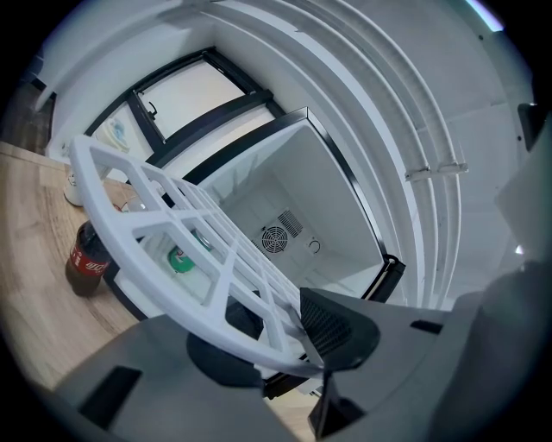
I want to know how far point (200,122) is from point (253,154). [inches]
33.6 inches
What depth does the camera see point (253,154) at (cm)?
17.2 centimeters
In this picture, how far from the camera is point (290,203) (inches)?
15.9 inches
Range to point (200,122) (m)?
0.635 meters
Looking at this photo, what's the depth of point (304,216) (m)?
0.419 meters
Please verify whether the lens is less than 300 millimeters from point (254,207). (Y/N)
N
